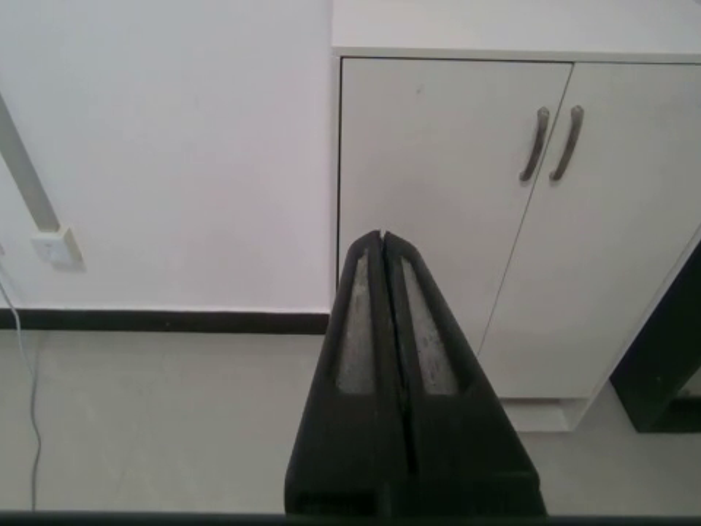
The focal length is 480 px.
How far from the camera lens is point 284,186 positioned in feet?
2.87

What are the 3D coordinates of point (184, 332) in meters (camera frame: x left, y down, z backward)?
(0.392, 0.164, -1.127)

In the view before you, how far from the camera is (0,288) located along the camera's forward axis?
1.02 metres

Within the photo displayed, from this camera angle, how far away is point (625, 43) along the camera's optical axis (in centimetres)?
49.2

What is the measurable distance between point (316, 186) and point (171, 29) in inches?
12.85

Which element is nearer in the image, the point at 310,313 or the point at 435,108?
the point at 435,108

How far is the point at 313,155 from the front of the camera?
0.83 m

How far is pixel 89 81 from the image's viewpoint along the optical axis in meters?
0.74

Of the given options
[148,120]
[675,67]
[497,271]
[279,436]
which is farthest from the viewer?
[279,436]

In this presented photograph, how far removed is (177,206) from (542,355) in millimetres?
703

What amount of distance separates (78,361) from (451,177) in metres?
0.94

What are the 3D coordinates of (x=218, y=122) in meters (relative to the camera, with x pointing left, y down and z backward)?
(0.218, -0.232, -0.791)

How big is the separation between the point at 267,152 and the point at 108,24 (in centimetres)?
29.4

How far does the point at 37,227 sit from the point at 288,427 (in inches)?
24.36

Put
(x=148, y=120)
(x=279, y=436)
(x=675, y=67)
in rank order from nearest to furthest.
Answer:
1. (x=675, y=67)
2. (x=148, y=120)
3. (x=279, y=436)

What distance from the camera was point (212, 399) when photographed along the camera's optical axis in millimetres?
1005

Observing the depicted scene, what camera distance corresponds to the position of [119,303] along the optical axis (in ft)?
3.51

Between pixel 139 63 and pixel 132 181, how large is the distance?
22.0 cm

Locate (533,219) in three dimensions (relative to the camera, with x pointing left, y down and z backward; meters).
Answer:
(-0.230, -0.054, -0.608)

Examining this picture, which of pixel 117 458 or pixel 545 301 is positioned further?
pixel 117 458

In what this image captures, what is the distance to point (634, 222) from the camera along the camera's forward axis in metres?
0.61

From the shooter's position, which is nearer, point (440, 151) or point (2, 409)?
point (440, 151)

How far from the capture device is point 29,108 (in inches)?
30.23
